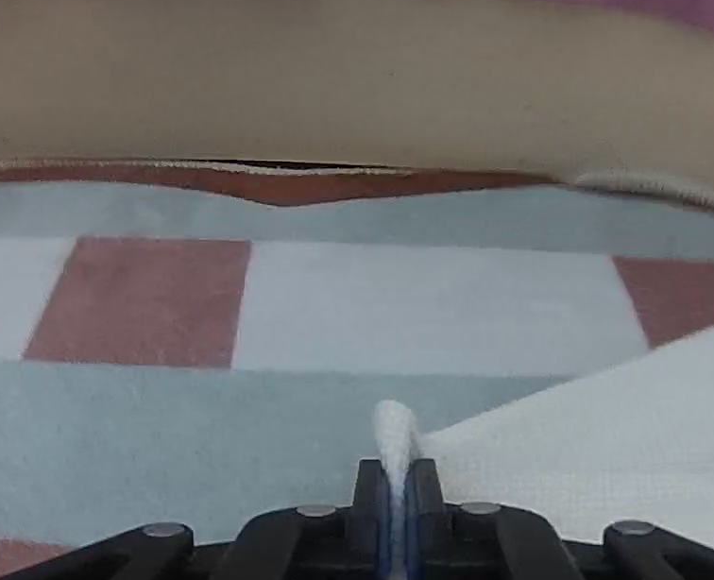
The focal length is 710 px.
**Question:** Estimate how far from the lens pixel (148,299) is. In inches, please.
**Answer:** 8.9 inches

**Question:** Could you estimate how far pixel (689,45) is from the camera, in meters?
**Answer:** 0.252 meters

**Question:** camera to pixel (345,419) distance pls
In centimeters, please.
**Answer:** 19.3 centimeters

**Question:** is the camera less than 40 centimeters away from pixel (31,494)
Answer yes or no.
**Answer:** yes

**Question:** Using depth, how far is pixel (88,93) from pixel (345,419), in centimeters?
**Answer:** 17.7 centimeters

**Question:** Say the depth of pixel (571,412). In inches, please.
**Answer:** 7.2 inches

